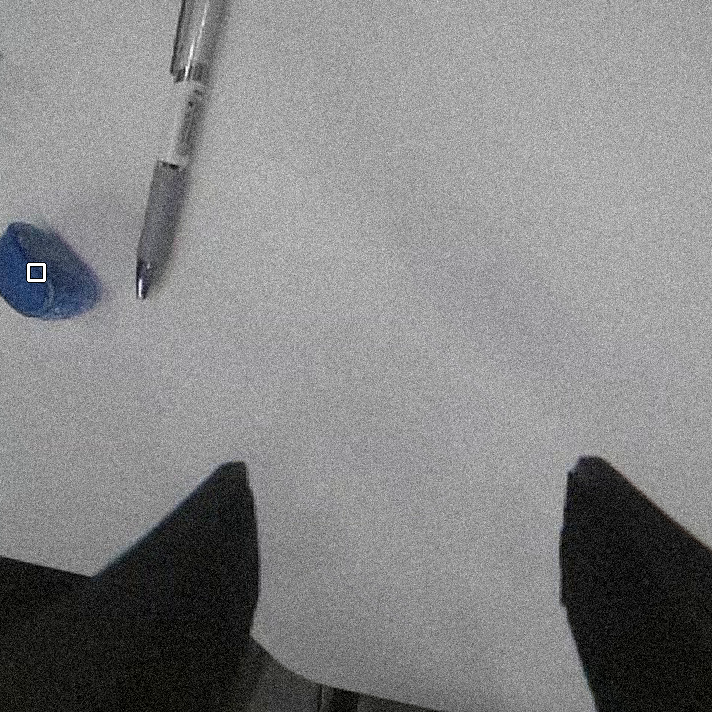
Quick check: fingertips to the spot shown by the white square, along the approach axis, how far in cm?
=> The gripper's remaining advance to be level with the spot shown by the white square is 15.8 cm.
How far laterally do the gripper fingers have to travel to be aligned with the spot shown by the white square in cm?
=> Lining my fingers up with the spot shown by the white square takes a sideways move of 13.3 cm left.
